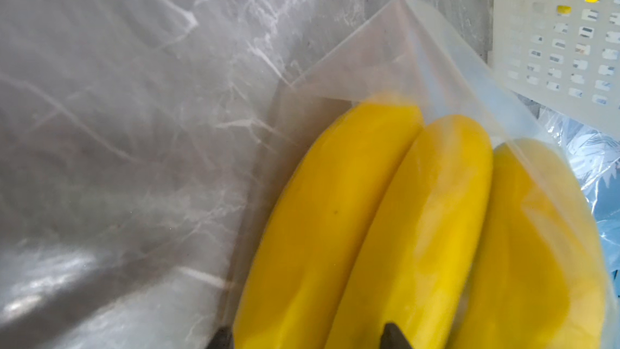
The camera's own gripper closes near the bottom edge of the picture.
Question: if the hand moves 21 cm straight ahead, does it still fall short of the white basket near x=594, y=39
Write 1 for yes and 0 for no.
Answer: 0

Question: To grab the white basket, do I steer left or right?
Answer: Confirmed: right.

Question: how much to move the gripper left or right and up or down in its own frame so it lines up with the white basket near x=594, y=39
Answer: The gripper should go 16.7 cm right and 4.0 cm up.

